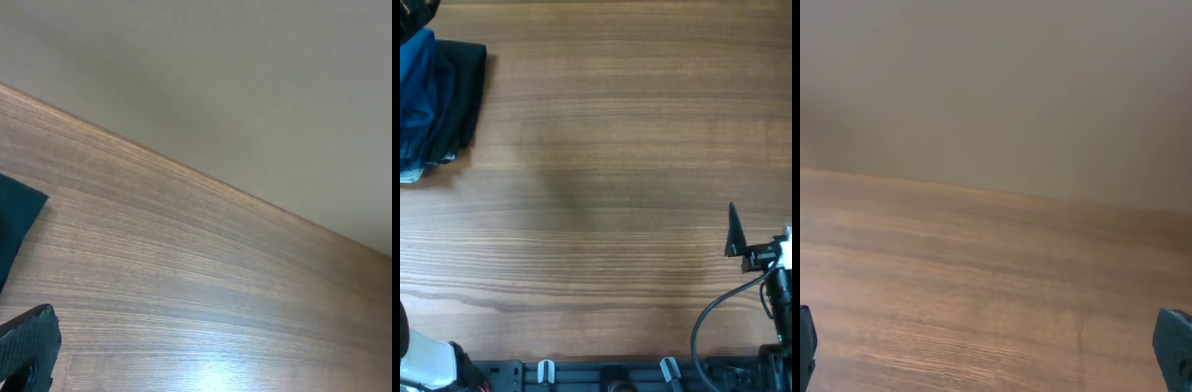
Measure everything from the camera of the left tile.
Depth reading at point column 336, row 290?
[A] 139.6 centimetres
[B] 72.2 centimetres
[B]
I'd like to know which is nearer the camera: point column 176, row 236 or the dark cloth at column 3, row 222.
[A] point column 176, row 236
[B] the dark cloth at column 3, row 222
[B]
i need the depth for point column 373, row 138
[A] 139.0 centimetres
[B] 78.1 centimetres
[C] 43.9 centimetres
[C]
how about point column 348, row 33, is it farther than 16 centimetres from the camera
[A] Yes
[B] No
[A]
